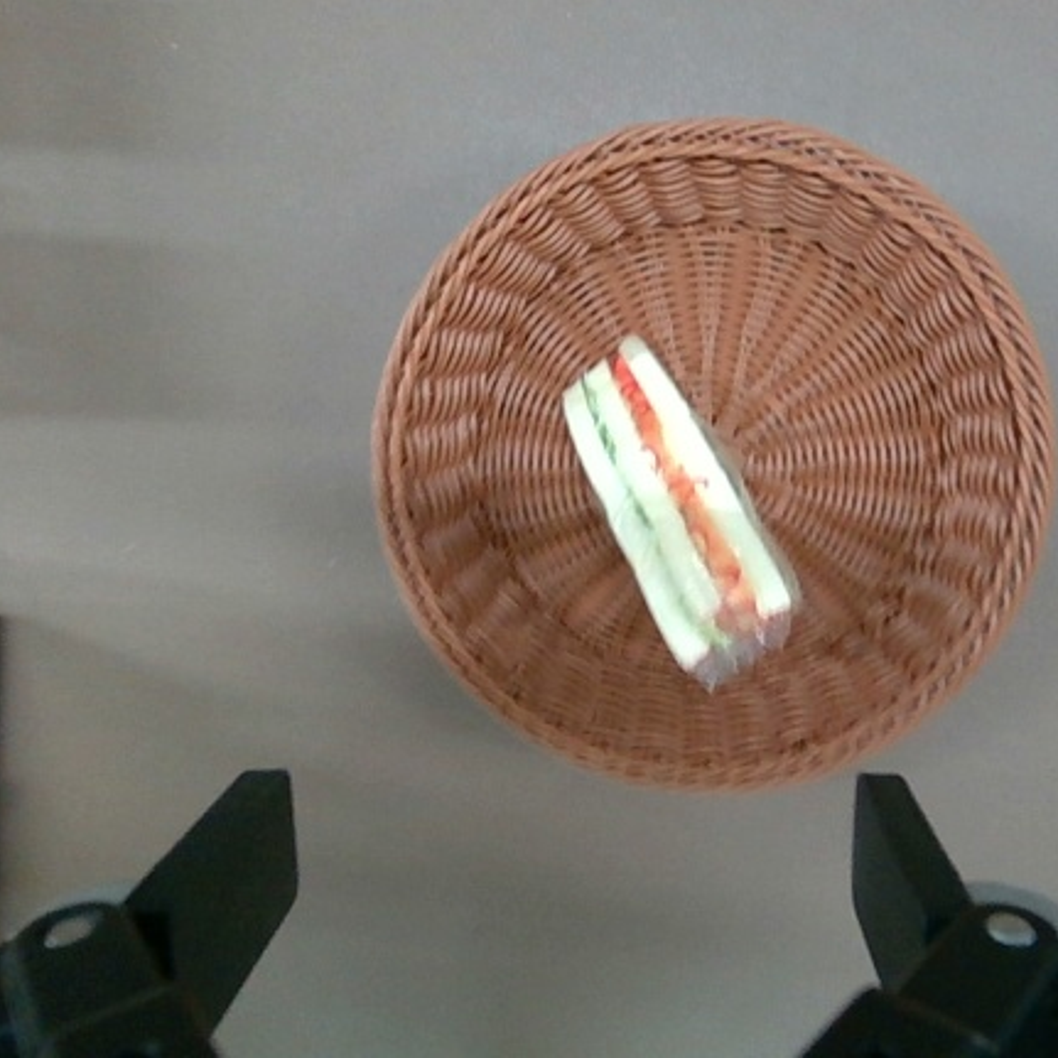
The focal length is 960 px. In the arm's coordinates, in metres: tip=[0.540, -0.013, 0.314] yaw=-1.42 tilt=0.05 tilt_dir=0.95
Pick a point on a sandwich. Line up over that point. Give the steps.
Sandwich: at (676, 509)
Where the gripper would land: (637, 544)
Offset right in the picture: about 0.015 m
Offset up in the picture: about 0.013 m
Picture right, in the arm's axes = (cos(yaw), sin(yaw)) = (cos(-1.42), sin(-1.42)) = (0.150, -0.989)
Picture up, in the arm's axes = (-sin(yaw), cos(yaw)) = (0.989, 0.150)
Move = offset right * picture right + offset up * picture up = 0.015 * (0.150, -0.989) + 0.013 * (0.989, 0.150) = (0.015, -0.013) m
Target = tip + move = (0.540, -0.013) + (0.015, -0.013) = (0.555, -0.026) m
Distance to move = sqrt(0.015^2 + (-0.013)^2) = 0.01985 m
Lined up before the move (within 0.02 m)? 0.01985 < 0.02, so yes
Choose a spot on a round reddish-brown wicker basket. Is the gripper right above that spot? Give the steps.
Round reddish-brown wicker basket: at (892, 322)
Where the gripper would land: (637, 544)
Offset right in the picture: about 0.116 m
Offset up in the picture: about 0.087 m
Picture right, in the arm's axes = (cos(yaw), sin(yaw)) = (cos(-1.42), sin(-1.42)) = (0.150, -0.989)
Picture up, in the arm's axes = (-sin(yaw), cos(yaw)) = (0.989, 0.150)
Move = offset right * picture right + offset up * picture up = 0.116 * (0.150, -0.989) + 0.087 * (0.989, 0.150) = (0.103, -0.102) m
Target = tip + move = (0.540, -0.013) + (0.103, -0.102) = (0.643, -0.115) m
Distance to move = sqrt(0.103^2 + (-0.102)^2) = 0.145 m
Lined up (within 0.02 m)? 0.145 >= 0.02, so no
